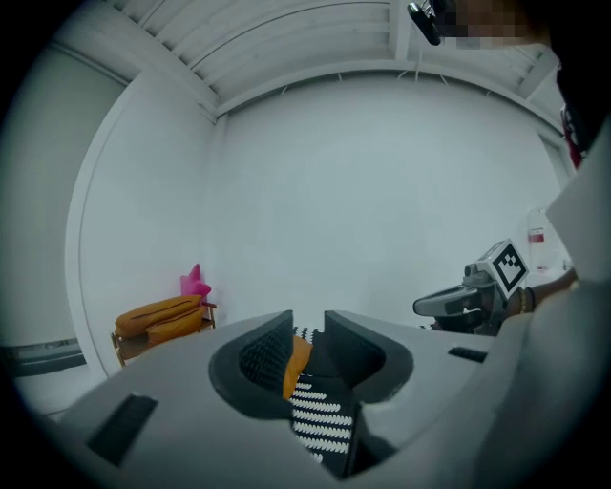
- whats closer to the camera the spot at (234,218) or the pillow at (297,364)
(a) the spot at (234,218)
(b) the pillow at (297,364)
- (b)
